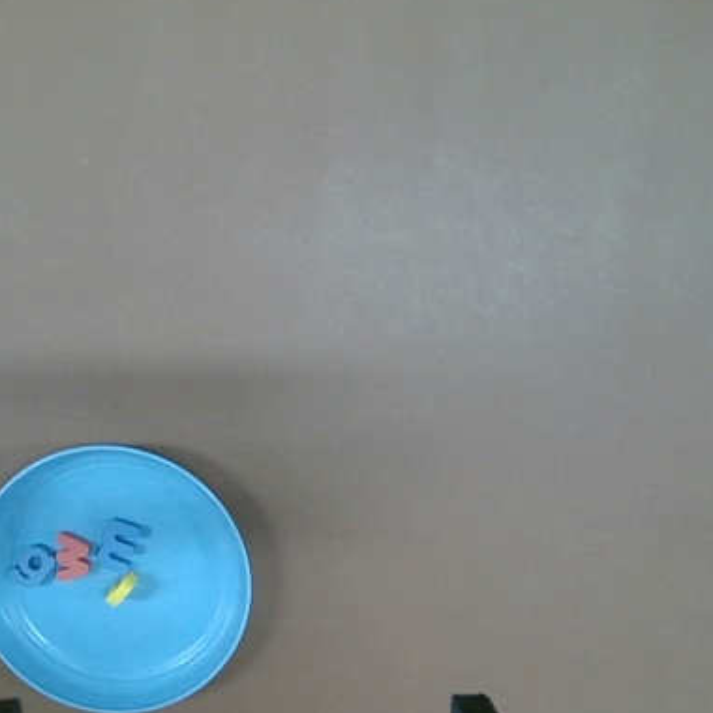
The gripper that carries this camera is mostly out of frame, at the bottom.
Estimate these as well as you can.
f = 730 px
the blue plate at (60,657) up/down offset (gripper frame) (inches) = down by 5.6
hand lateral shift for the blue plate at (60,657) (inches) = left by 6.0
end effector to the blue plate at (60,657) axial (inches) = 14.1
